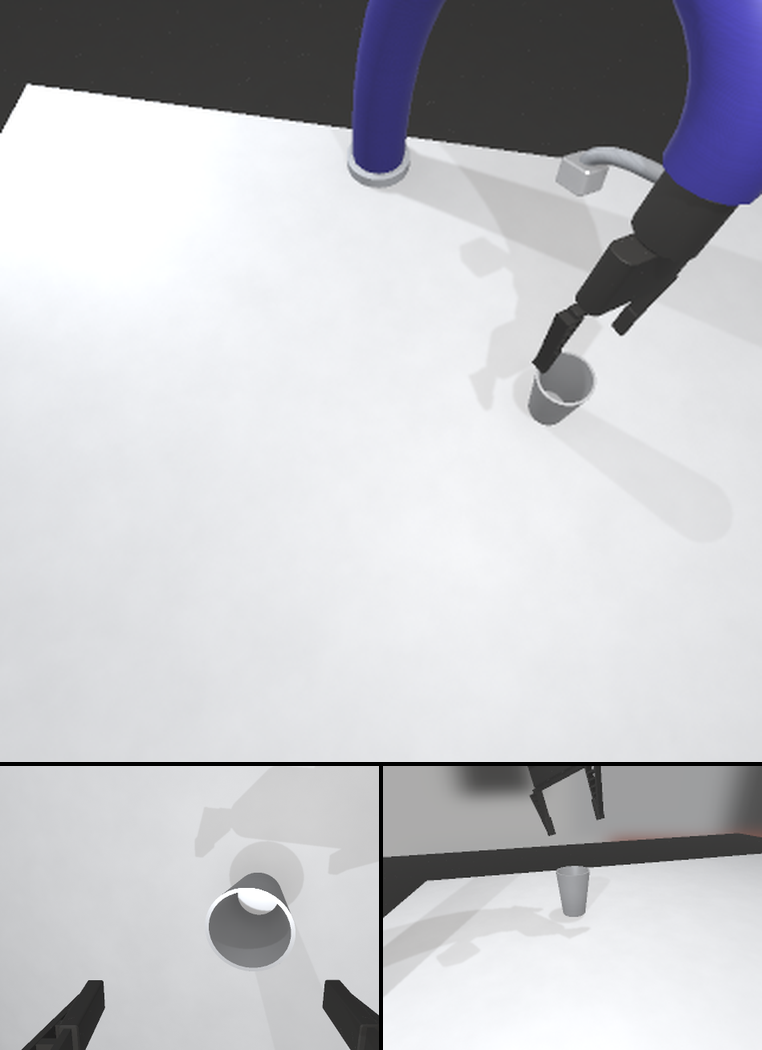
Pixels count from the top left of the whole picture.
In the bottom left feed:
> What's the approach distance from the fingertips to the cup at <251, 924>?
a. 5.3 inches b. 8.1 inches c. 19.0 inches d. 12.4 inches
a
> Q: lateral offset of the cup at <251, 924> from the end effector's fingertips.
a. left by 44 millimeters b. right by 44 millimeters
b
